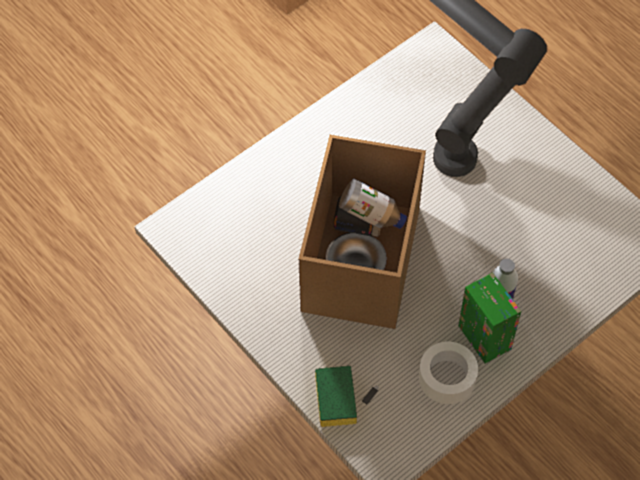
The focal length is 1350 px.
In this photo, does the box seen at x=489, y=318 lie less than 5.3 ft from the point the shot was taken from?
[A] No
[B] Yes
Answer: A
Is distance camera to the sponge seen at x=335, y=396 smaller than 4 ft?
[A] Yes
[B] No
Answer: B
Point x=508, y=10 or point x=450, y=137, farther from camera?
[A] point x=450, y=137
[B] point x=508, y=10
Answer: B
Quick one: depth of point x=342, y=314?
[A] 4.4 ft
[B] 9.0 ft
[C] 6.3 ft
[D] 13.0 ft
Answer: B
